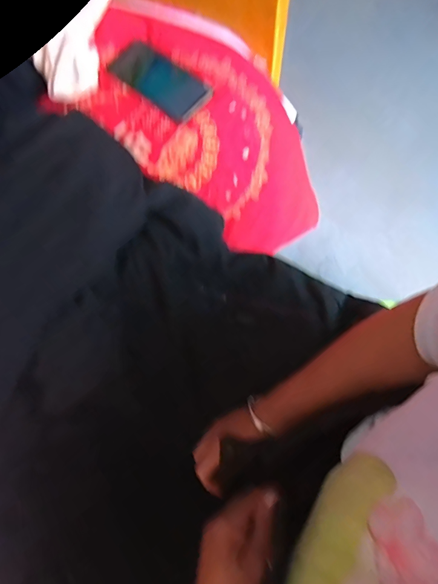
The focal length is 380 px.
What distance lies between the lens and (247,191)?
1.789 ft

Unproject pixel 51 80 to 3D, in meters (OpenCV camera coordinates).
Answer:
(-0.239, -0.301, 0.536)

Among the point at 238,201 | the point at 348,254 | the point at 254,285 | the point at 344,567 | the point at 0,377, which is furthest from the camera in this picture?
the point at 348,254

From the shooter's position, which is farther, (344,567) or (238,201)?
(238,201)

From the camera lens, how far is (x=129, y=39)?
1.831ft

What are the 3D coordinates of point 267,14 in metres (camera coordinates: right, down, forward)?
(0.062, -0.352, 0.477)

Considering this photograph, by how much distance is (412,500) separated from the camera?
20.1 cm

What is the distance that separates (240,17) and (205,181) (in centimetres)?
22.2

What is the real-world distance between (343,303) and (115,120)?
40.0 centimetres

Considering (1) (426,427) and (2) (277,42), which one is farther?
(2) (277,42)

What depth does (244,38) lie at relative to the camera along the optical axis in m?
0.526

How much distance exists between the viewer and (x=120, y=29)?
55.9 centimetres

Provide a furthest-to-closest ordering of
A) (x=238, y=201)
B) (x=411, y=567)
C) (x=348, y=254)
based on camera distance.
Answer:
1. (x=348, y=254)
2. (x=238, y=201)
3. (x=411, y=567)

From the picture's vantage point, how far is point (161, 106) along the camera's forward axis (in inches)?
20.74

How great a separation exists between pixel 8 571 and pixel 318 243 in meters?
0.885

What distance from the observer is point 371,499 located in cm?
22.1

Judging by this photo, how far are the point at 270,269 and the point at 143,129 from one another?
259 millimetres

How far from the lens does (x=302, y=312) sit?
473 mm

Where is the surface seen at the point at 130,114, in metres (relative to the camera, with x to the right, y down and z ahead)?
(-0.123, -0.247, 0.524)

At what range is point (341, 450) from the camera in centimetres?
31.3

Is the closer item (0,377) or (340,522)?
(340,522)

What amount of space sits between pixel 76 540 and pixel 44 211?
0.356 metres

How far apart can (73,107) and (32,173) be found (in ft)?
0.563
